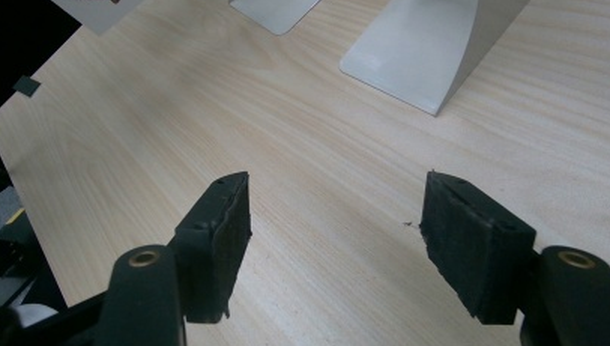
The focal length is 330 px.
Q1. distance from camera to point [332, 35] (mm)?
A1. 255 mm.

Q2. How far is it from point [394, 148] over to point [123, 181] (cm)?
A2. 21.9 cm.

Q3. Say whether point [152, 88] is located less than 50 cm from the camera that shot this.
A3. Yes.

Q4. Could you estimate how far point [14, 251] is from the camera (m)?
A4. 1.176 m.

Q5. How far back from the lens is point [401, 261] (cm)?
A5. 17.5 cm.

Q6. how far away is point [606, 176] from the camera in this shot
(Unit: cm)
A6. 15.7 cm.

